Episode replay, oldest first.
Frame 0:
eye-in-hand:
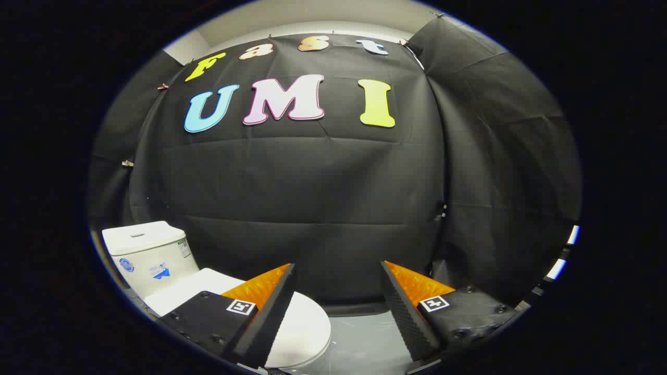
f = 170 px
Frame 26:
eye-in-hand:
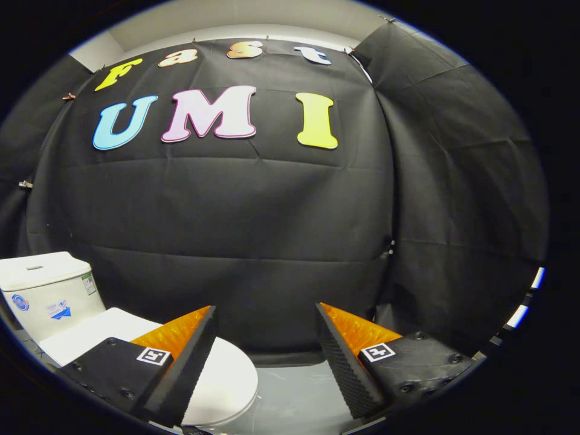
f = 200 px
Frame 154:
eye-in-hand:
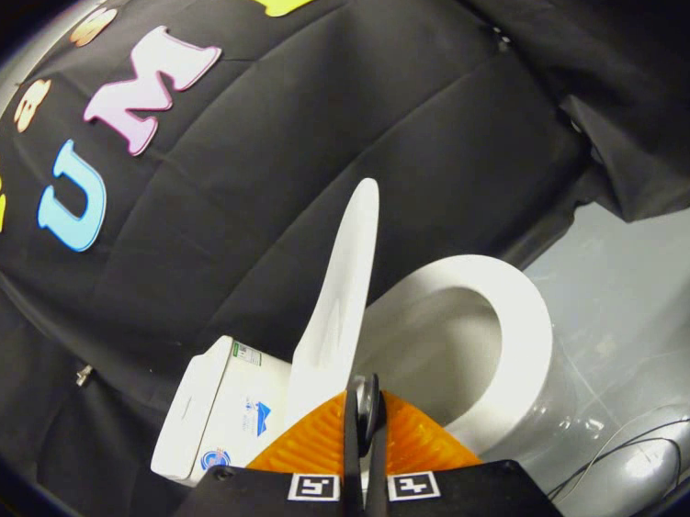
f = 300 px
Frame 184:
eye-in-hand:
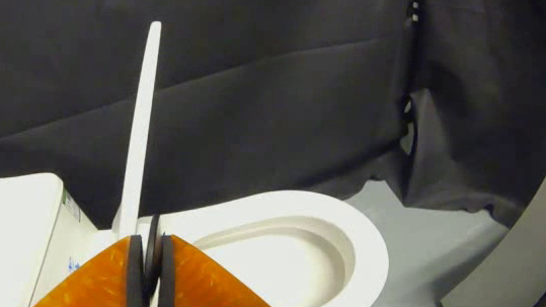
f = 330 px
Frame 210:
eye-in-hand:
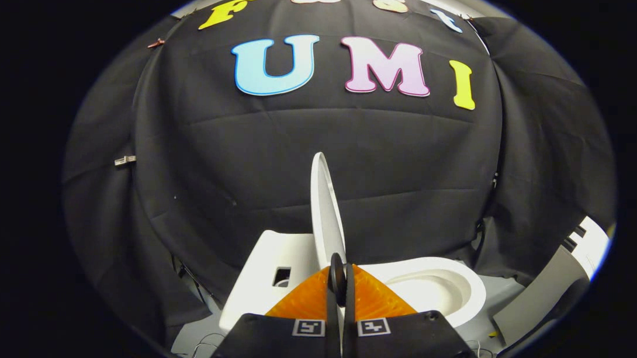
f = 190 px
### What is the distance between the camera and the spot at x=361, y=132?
approx. 0.678 m

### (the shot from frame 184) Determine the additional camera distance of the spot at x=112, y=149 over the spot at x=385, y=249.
approx. 0.189 m

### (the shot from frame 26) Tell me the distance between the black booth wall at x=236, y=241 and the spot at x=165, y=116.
approx. 0.653 m

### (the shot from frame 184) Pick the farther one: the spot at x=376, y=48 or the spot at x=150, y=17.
the spot at x=376, y=48

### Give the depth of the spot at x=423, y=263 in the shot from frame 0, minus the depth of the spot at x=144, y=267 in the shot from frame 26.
0.181 m

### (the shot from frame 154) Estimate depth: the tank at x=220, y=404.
approx. 0.416 m

